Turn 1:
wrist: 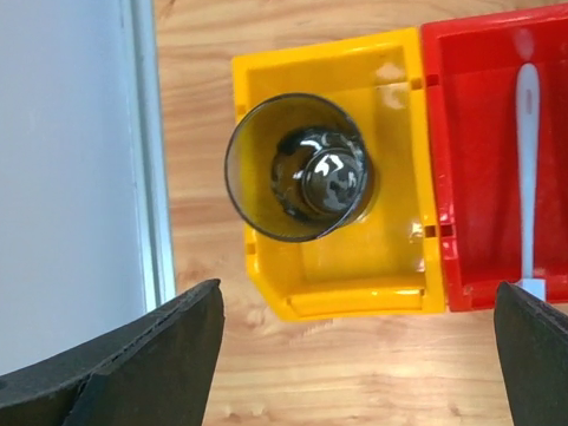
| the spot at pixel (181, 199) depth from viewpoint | 0.44m |
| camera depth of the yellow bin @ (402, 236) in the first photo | 0.37m |
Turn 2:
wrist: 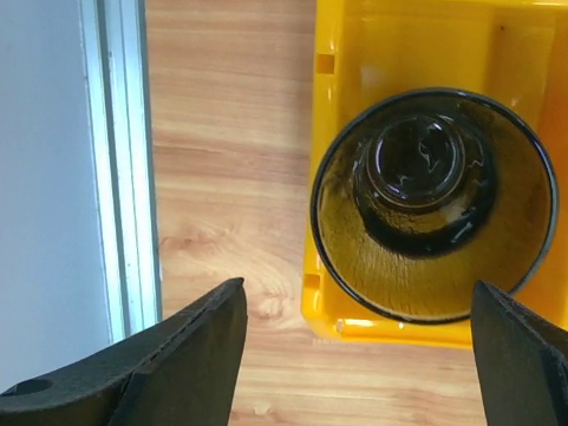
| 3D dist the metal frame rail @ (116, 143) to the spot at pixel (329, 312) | 0.19m |
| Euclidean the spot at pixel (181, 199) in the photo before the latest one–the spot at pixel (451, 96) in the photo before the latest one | 0.23m |
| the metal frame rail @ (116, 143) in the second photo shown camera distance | 0.35m |
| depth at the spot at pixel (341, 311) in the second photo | 0.24m |
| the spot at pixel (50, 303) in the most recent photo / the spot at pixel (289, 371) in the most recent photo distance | 0.15m |
